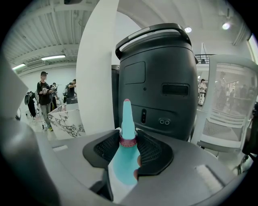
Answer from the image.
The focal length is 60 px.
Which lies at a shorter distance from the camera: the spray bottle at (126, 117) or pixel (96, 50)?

The spray bottle at (126, 117)

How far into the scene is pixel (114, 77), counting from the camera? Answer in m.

About 0.74 metres

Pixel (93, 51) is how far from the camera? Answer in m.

About 0.31 metres

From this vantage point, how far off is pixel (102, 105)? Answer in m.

About 0.41 metres

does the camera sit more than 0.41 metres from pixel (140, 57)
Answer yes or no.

No

